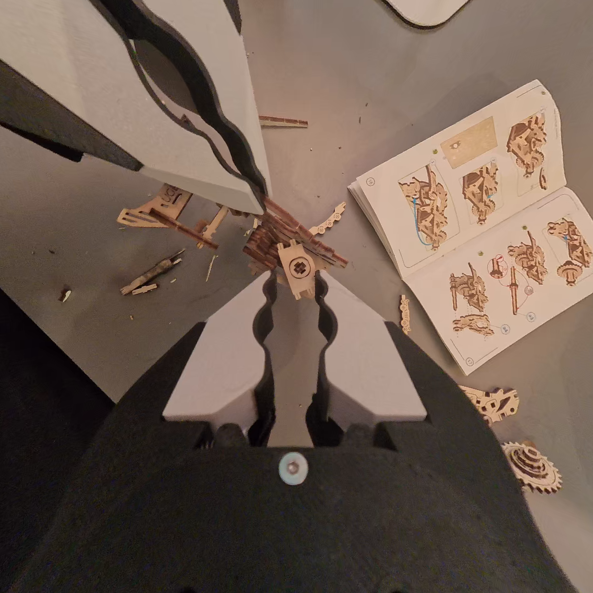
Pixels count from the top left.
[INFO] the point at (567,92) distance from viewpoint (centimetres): 22
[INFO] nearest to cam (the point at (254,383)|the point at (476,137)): point at (254,383)
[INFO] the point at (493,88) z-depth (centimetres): 22
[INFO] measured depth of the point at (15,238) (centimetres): 19
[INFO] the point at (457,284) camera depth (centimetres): 20
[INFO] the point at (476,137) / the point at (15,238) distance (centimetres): 36
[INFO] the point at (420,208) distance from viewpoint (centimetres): 19
